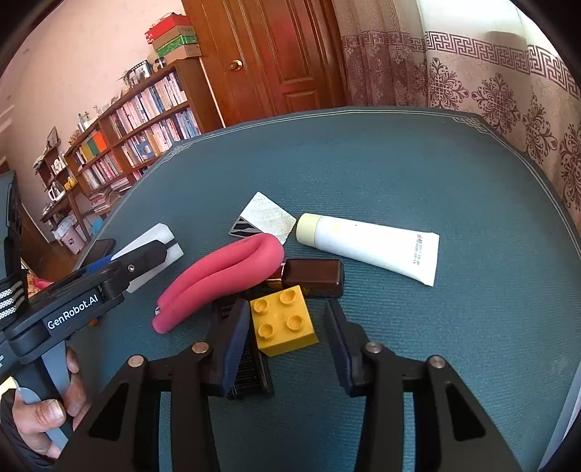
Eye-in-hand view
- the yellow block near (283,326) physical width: 3.0 cm
